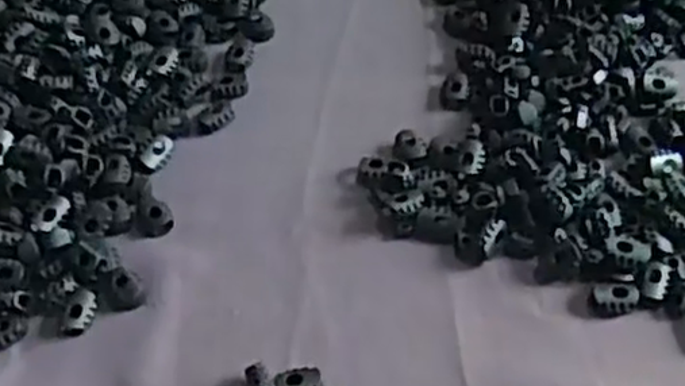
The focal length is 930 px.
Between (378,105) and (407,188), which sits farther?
(378,105)

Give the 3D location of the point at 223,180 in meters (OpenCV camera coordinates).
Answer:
(-0.066, -0.007, 0.515)

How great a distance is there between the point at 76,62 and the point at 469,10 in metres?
0.241

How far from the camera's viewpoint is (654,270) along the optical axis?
456 millimetres

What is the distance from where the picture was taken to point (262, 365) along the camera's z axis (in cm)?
43.5

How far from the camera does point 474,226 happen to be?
18.76 inches

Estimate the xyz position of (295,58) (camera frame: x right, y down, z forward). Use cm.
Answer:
(-2.9, -8.3, 57.1)

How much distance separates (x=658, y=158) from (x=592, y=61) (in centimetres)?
6.8

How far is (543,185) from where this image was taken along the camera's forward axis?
474mm

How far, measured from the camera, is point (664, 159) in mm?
495

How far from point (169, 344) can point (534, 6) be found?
29.0 cm

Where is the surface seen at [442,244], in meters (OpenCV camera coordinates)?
(0.052, 0.027, 0.477)

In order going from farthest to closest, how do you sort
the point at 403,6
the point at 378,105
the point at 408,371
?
the point at 403,6
the point at 378,105
the point at 408,371

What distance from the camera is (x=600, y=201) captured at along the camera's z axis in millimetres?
479

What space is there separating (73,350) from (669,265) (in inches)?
11.65

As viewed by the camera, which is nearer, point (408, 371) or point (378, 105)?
point (408, 371)

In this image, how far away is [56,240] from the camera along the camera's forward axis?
0.479 m

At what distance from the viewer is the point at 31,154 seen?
1.636ft

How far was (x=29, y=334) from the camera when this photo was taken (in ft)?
1.514

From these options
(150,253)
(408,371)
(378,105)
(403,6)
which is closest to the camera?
(408,371)

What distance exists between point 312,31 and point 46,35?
0.530 feet

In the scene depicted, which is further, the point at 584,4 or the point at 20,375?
the point at 584,4

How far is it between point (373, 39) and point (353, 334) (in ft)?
0.686
